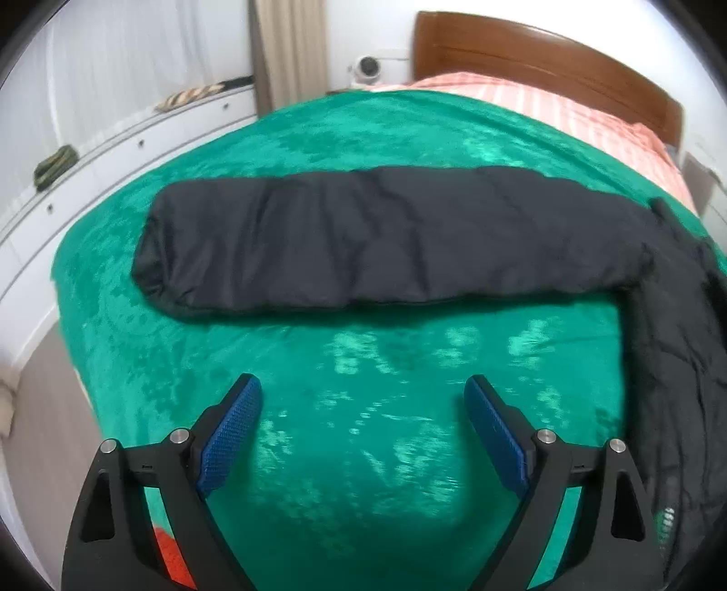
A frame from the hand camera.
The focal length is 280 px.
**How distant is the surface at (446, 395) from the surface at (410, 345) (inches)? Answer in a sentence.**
The 3D distance between the surface at (410, 345) and the surface at (446, 395) comes to 1.4 inches.

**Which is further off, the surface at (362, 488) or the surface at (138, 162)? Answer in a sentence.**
Of the surface at (362, 488) and the surface at (138, 162), the one sitting further away is the surface at (138, 162).

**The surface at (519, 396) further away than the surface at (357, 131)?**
No.

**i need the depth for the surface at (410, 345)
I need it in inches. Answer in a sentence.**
Seen from the camera, the surface at (410, 345) lies at a depth of 6.4 inches.

